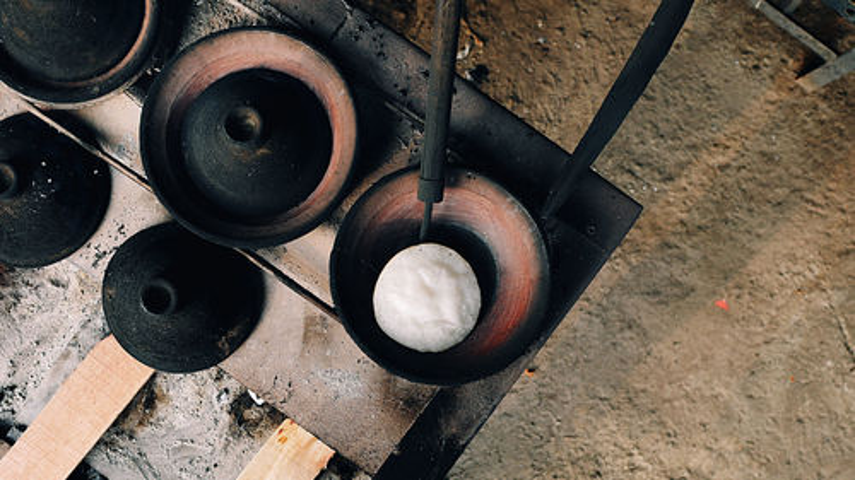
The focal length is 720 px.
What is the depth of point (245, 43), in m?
0.593
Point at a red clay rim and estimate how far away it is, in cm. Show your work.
Position in the image: (216, 69)
Edges: (245, 29), (250, 246)
Apparent size = √((250 - 245)² + (246 - 29)²) = 217 px
Actual size ≈ 17.8 cm
Depth = focal length · actual size / apparent size = 720 · 17.8 / 217 = 59.1 cm
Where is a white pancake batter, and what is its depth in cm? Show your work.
Position in the image: (428, 298)
Edges: (426, 243), (428, 351)
Apparent size = √((428 - 426)² + (351 - 243)²) = 108 px
Actual size ≈ 8.5 cm
Depth = focal length · actual size / apparent size = 720 · 8.5 / 108 = 56.7 cm
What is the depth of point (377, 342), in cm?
58.2
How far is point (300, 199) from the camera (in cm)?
58.8
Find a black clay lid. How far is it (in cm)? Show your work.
Position in the image: (180, 299)
Edges: (105, 282), (259, 316)
Apparent size = √((259 - 105)² + (316 - 282)²) = 158 px
Actual size ≈ 14.1 cm
Depth = focal length · actual size / apparent size = 720 · 14.1 / 158 = 64.3 cm
